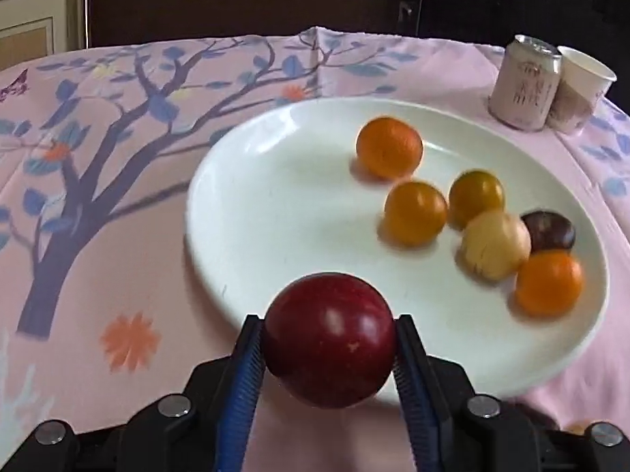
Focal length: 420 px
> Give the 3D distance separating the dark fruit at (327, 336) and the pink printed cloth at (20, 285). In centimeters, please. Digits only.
21.1
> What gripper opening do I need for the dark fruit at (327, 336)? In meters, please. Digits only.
0.035
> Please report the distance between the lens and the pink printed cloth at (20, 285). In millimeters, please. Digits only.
202
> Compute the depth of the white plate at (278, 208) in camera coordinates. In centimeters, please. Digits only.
26.2
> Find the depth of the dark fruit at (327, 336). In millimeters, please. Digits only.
100
